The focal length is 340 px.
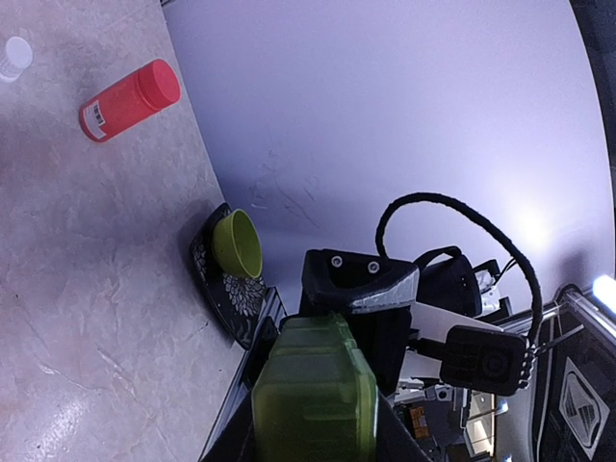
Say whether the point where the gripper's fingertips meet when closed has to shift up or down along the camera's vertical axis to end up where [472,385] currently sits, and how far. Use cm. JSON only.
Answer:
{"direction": "down", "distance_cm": 3.5}

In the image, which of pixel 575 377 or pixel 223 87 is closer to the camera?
pixel 223 87

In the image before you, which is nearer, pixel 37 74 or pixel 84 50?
pixel 37 74

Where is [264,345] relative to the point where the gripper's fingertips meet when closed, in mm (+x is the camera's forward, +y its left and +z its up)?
(504, 84, -157)

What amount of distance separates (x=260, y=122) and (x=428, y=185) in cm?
37.8

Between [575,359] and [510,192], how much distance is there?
359.8 cm

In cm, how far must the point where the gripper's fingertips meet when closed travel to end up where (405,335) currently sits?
10.9

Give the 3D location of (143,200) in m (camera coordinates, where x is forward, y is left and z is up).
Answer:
(0.389, 0.206, 0.039)

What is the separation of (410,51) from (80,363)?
72.8 centimetres

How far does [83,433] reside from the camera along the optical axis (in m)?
0.196

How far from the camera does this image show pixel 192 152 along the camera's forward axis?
0.562 metres

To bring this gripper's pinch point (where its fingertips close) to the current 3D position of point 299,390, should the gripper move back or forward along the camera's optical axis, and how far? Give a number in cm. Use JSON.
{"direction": "back", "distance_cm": 3.2}

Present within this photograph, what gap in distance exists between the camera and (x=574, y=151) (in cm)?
61.3

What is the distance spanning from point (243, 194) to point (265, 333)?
302mm

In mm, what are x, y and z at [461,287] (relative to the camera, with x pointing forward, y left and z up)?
(267, -129, -47)

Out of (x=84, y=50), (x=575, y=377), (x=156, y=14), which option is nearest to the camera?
(x=84, y=50)

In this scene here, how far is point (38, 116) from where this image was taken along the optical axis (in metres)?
0.237

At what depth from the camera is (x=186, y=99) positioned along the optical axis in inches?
23.18

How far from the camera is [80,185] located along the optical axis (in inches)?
11.16

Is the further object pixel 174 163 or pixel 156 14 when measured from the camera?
pixel 156 14

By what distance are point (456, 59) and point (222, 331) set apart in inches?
26.61

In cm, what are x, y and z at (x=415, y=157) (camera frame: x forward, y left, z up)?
(67.2, -22.0, 15.4)

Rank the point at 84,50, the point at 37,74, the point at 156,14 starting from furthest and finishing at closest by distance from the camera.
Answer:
1. the point at 156,14
2. the point at 84,50
3. the point at 37,74

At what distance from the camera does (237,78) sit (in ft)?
2.154

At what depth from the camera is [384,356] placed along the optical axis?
18.7cm

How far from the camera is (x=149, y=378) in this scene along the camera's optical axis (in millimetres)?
303

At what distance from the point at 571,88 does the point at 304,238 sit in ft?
2.370
